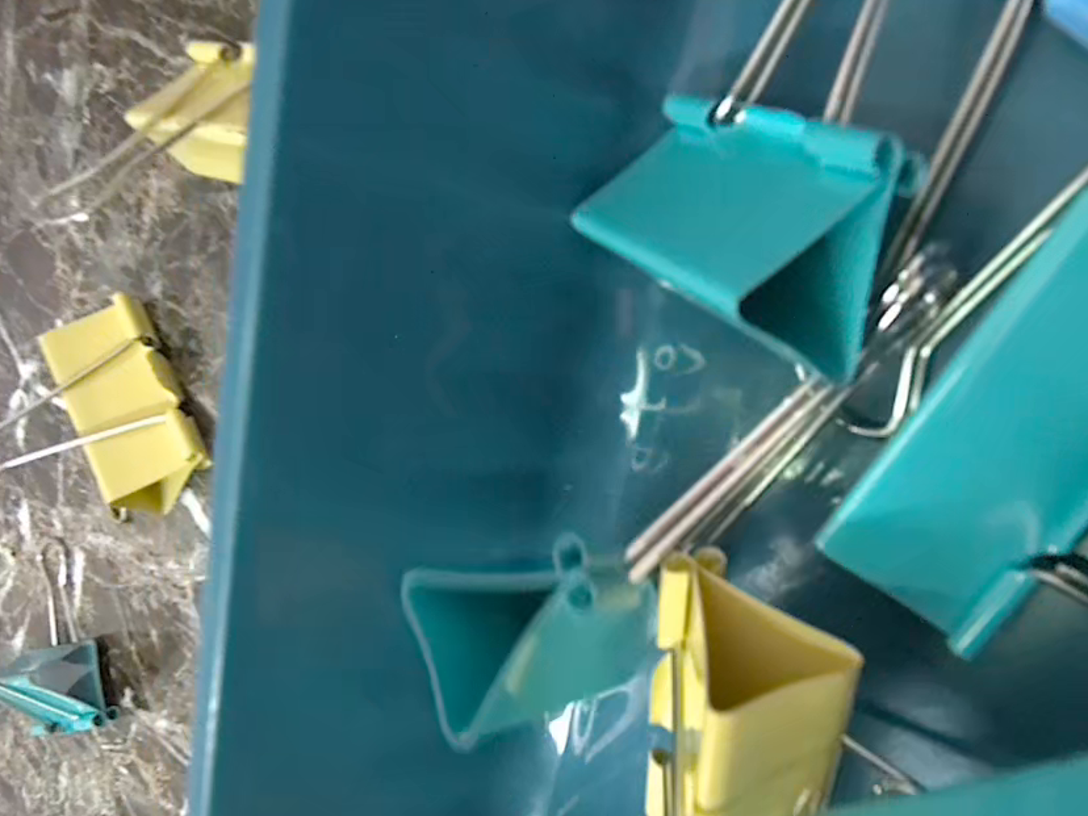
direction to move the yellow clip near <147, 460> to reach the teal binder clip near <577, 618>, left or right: right
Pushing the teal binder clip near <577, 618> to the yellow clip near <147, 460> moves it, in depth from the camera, farther
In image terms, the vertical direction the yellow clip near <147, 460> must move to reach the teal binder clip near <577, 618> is down.
